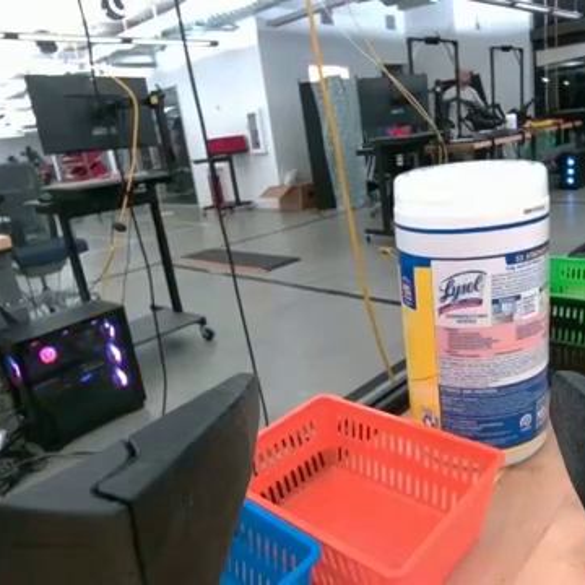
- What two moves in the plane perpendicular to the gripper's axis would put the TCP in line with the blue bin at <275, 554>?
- 5.1 cm to the left / 16.1 cm down
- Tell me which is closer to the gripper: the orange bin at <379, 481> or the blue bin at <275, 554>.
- the blue bin
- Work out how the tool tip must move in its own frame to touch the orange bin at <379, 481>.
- 0.7 cm to the right / 19.7 cm down / 21.2 cm forward
